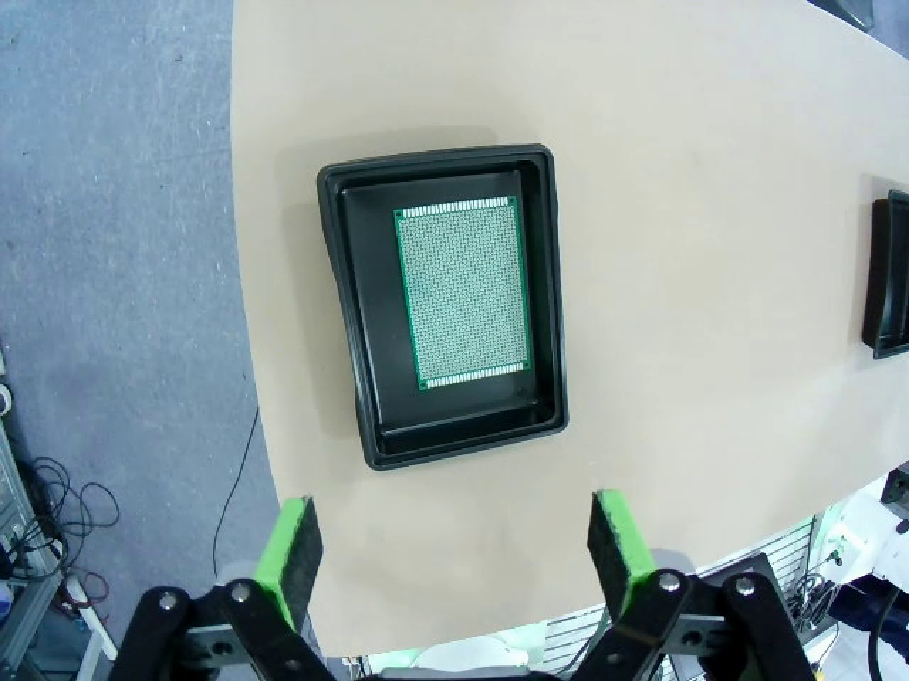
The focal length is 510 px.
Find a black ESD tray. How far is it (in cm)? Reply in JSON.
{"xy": [412, 424], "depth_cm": 34.5}
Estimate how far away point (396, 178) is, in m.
0.287
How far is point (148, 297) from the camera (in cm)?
106.1
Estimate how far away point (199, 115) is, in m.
0.972
